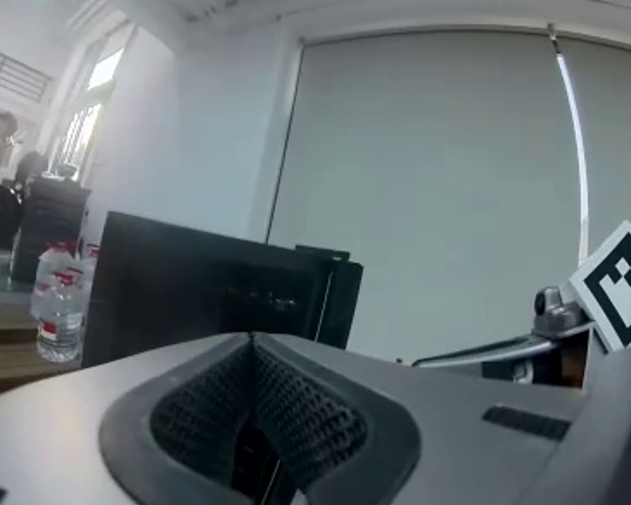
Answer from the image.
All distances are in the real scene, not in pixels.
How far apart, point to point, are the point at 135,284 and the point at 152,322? About 6.6 cm.
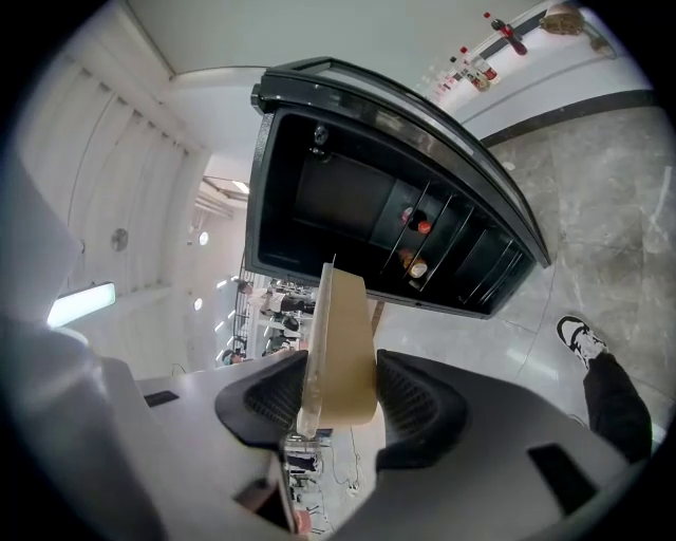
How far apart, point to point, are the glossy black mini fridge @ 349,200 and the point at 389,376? About 65.4 cm.
